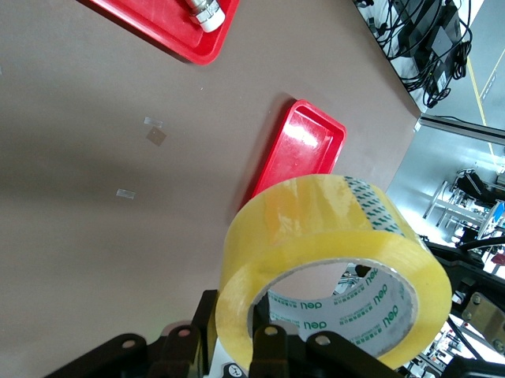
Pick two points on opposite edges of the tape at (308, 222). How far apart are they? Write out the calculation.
Physical span ≈ 9.4 cm
Opposite edges: (223, 270), (444, 272)
Span in pixels = √((444 - 223)² + (272 - 270)²) = 221 px
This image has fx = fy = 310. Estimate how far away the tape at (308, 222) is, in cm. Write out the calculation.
Depth = focal length × physical span / span in pixels = 310 × 9.4 / 221 = 13.2 cm
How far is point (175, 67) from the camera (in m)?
0.502
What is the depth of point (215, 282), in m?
0.801
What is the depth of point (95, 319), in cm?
59.5
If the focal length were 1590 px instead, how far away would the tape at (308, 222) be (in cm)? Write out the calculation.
Depth = focal length × physical span / span in pixels = 1590 × 9.4 / 221 = 67.6 cm
